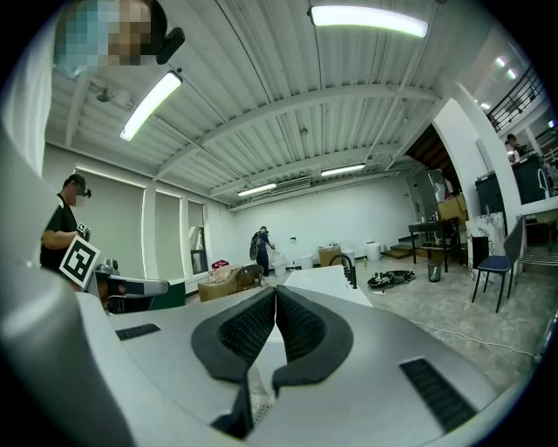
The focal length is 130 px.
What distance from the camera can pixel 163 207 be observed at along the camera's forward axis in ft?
8.477

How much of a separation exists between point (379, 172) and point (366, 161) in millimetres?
1288

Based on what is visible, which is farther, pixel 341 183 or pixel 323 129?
pixel 341 183

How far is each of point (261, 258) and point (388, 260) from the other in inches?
140.14

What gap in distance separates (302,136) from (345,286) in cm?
256.2

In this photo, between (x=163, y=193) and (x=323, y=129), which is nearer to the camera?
(x=323, y=129)

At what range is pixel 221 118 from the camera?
159.3 centimetres

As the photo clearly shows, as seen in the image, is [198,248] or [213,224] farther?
[213,224]

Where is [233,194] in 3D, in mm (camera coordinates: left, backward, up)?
(1508, -4421, 938)

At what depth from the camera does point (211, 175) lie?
305.7cm

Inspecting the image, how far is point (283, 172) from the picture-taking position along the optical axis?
317.0cm

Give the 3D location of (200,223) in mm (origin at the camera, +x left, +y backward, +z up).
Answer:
(2353, -3728, -87)

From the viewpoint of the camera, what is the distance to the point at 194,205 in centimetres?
361.9

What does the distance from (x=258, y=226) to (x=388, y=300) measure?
4313mm

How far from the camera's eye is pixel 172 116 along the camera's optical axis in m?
1.277

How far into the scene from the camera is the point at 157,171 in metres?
2.121

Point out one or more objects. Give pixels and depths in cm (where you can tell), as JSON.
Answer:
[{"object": "mat", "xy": [259, 397]}, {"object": "tub", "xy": [318, 280], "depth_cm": 137.9}]

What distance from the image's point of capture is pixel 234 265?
2701 millimetres
